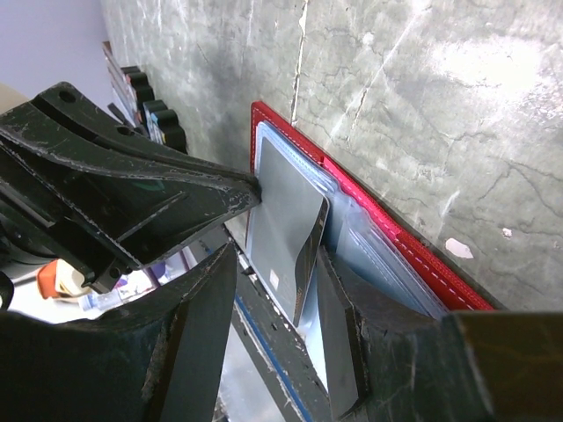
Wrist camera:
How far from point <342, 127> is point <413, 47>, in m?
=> About 0.038 metres, straight-line.
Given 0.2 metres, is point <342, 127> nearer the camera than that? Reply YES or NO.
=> YES.
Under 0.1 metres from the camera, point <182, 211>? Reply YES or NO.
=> NO.
